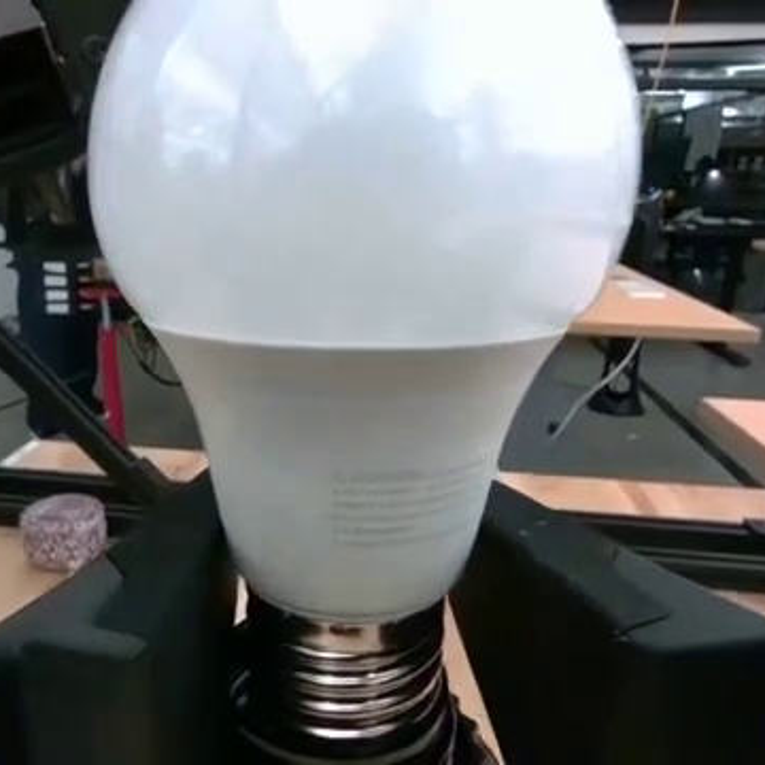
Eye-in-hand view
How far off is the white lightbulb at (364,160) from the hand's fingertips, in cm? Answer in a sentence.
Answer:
The gap between the jaw tips and the white lightbulb at (364,160) is about 6.2 cm.
